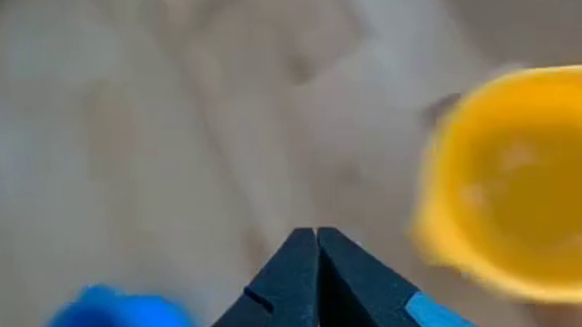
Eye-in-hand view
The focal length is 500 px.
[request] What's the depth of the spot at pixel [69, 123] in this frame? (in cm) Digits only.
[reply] 30.3
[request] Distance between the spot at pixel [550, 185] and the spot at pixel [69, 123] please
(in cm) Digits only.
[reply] 26.0
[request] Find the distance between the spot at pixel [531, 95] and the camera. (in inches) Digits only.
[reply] 6.6
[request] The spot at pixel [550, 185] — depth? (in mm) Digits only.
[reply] 188
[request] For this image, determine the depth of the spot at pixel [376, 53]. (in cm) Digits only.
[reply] 22.3
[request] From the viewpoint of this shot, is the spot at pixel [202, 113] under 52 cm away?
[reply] Yes.
